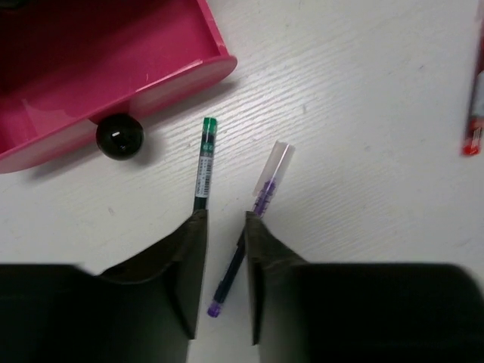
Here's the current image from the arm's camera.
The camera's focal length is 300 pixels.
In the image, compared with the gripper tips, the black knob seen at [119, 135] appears higher.
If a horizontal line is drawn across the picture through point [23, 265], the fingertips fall above it.
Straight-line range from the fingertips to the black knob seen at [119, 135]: 3.6 inches.
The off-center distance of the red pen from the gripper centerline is 6.9 inches to the right.
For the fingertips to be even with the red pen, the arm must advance 2.9 inches.
